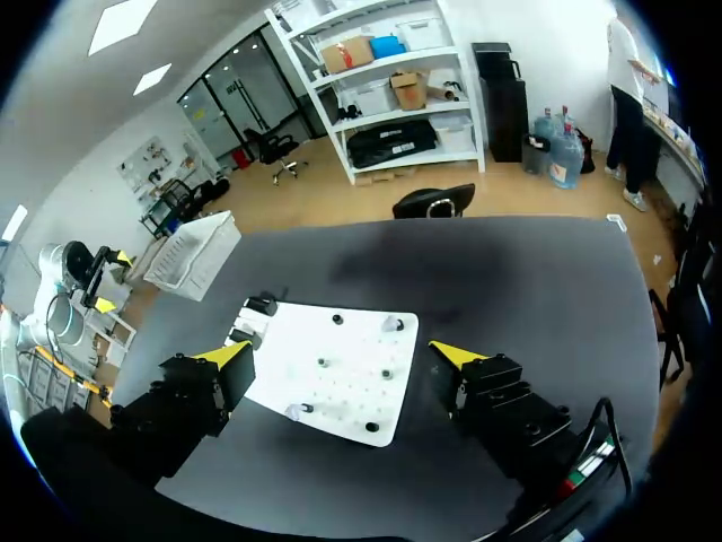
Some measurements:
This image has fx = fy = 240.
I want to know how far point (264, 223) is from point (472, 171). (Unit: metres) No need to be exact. 2.0
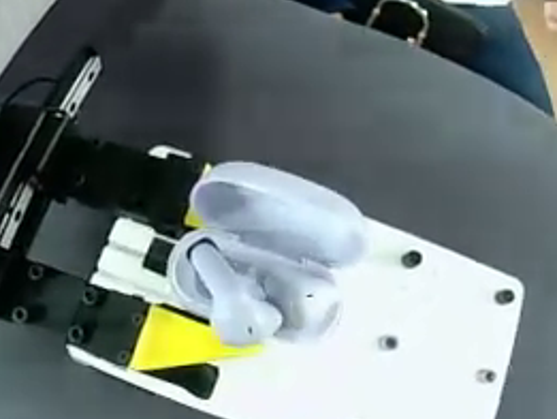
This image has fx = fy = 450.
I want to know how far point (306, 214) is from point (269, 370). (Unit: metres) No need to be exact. 0.2
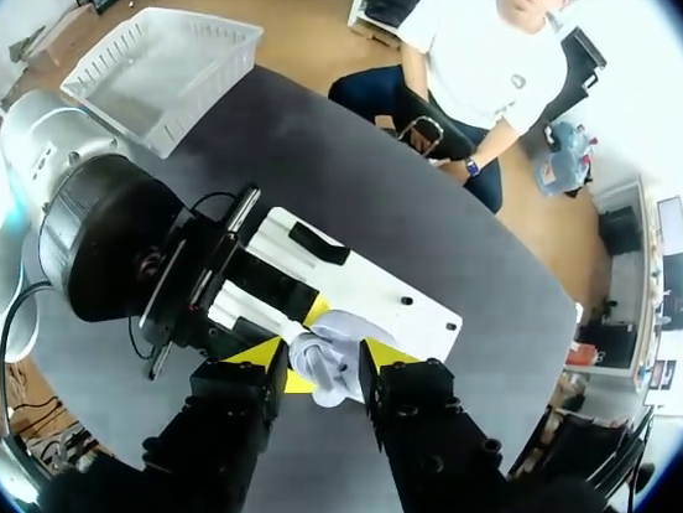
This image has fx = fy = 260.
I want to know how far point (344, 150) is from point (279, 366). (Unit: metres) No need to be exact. 0.3
